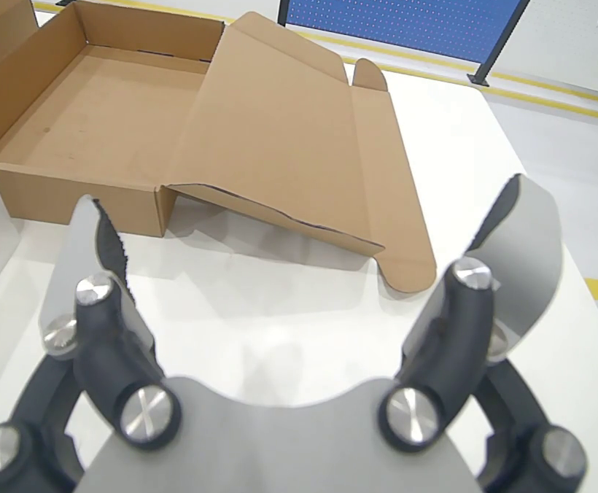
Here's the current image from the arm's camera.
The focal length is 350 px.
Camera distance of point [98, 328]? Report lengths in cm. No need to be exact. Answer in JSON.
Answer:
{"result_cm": 8}
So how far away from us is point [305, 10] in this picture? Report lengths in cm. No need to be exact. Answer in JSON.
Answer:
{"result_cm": 204}
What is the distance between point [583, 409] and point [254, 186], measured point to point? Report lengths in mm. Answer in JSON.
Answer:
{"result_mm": 326}
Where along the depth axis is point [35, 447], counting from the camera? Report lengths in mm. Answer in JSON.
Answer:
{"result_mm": 69}
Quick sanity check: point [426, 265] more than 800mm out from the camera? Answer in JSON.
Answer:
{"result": false}
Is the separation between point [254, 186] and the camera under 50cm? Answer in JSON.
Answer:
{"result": true}
